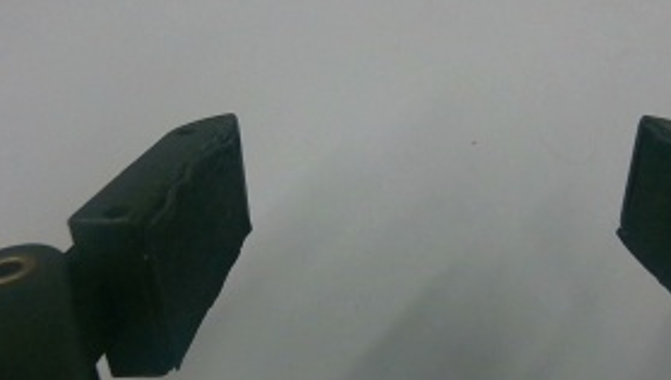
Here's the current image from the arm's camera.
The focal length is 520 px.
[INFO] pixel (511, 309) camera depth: 5.1 inches
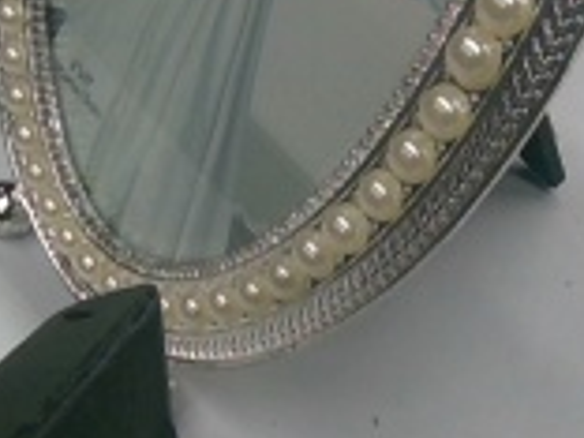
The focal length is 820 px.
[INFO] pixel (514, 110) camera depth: 4.0 inches
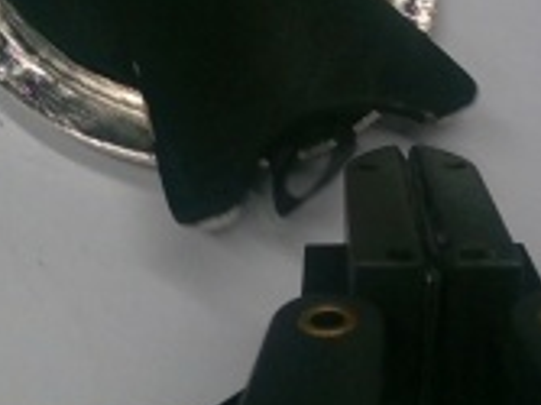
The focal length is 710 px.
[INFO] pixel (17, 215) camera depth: 6.2 inches
